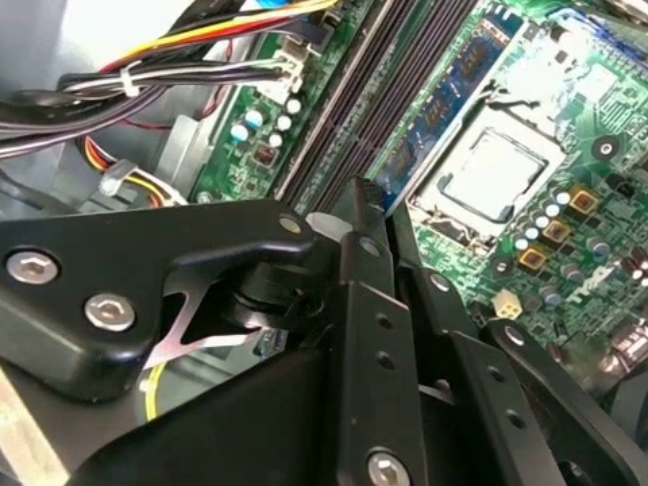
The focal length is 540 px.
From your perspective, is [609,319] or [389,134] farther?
[609,319]

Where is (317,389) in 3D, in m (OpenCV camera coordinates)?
(-0.001, 0.023, 0.083)

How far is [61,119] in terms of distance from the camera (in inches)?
7.30

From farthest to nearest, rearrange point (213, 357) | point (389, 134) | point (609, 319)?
point (213, 357) → point (609, 319) → point (389, 134)

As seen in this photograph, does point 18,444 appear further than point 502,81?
No

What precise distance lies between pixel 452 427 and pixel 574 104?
0.19 m

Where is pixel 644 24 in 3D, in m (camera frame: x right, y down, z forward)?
(0.092, -0.063, 0.152)

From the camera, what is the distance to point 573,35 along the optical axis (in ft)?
0.71

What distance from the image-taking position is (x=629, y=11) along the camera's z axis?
15.3 cm

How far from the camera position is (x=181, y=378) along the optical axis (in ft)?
1.06

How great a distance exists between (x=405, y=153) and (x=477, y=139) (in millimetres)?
83

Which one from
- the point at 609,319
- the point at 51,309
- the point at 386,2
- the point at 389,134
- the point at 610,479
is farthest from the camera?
the point at 609,319

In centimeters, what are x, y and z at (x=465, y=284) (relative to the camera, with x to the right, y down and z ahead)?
(7.5, 2.2, 28.4)

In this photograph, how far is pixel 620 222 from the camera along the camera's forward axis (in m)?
0.26

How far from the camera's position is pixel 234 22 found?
0.18 meters

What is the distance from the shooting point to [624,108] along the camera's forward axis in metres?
0.23

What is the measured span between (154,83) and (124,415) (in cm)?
14.0

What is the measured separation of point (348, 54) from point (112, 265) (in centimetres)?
16.9

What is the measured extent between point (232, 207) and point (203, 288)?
2.0 cm

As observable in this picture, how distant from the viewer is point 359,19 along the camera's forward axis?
0.22 metres

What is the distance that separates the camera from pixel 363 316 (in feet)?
0.31

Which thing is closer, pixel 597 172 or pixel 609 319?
pixel 597 172

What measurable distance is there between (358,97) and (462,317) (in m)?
0.14
